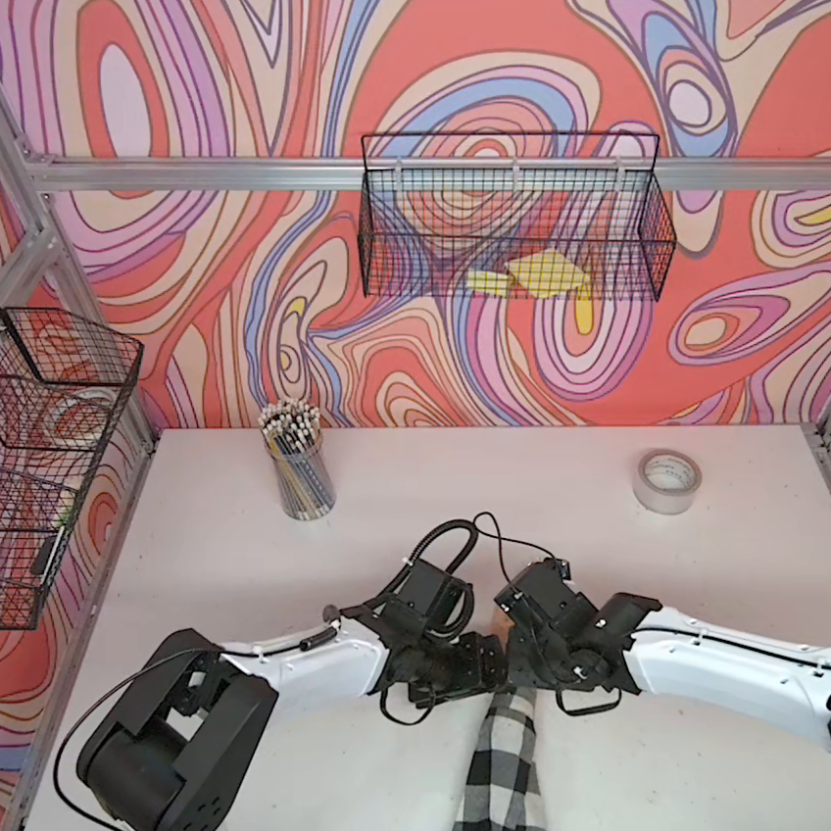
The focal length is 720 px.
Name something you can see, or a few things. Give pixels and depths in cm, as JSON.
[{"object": "yellow sticky notes", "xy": [546, 272], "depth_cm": 92.6}]
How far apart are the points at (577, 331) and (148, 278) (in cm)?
64.7
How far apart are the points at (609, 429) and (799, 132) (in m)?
0.509
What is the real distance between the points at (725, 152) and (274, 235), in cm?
61.0
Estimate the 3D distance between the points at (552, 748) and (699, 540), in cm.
41.7
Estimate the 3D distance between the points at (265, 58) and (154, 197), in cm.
24.0
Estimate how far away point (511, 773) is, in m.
0.818
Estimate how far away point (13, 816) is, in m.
0.877
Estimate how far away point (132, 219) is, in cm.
97.4
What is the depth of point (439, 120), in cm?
89.4
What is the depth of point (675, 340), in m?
1.146
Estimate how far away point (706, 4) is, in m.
0.803
